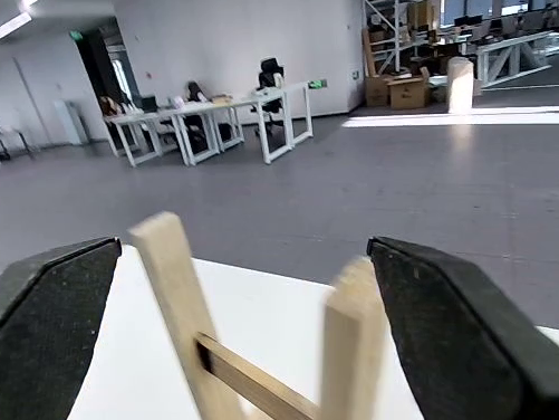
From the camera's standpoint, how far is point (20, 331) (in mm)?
56

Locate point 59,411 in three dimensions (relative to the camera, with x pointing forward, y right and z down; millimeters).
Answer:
(66, -46, 43)

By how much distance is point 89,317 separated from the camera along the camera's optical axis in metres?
0.078

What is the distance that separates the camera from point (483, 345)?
0.197 ft

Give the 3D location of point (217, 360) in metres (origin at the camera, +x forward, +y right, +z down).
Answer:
(0.174, -0.033, 0.080)

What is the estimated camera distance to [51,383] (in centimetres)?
6.4

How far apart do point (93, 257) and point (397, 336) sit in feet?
0.258

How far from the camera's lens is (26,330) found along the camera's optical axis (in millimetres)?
57

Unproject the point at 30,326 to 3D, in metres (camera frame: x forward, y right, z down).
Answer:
(0.058, -0.046, 0.022)

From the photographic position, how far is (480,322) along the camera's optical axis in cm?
6.1

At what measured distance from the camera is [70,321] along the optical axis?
2.78 inches

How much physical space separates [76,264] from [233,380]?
0.125 m

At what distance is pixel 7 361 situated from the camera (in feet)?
0.175

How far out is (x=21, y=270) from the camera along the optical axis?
64 millimetres
